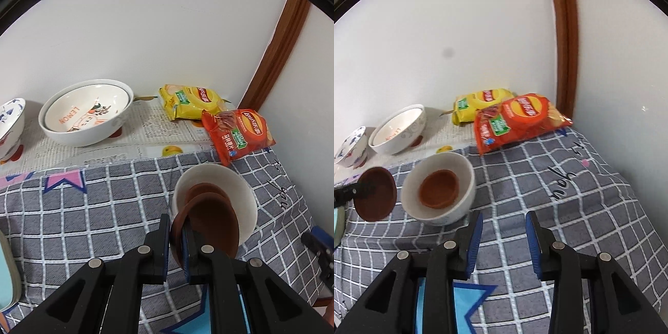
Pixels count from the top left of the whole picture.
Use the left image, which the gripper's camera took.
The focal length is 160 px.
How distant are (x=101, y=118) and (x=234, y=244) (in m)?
0.32

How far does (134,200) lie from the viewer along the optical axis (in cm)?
22.8

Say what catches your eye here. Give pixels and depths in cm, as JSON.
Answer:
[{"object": "big lemon-print bowl", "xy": [86, 116], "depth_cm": 30.5}]

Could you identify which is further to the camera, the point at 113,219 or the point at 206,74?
the point at 206,74

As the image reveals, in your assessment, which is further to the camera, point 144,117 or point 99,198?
point 144,117

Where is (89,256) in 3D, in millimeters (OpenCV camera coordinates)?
(-106, 118, 169)

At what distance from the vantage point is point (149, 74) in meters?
0.36

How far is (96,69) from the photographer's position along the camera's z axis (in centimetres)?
29.7

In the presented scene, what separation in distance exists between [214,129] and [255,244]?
226 millimetres

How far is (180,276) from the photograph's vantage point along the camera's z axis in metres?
0.17

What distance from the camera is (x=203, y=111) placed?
318 millimetres

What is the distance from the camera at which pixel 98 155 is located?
0.844ft

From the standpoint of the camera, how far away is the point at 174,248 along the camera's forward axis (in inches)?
3.86

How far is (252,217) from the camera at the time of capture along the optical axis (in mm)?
188

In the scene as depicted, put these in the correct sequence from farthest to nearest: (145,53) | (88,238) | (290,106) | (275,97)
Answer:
1. (275,97)
2. (290,106)
3. (145,53)
4. (88,238)

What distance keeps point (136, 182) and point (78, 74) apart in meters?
0.30

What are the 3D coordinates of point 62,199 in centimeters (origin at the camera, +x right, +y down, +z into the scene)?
(-16.4, 4.7, 20.6)

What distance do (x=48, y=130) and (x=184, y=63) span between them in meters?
0.36
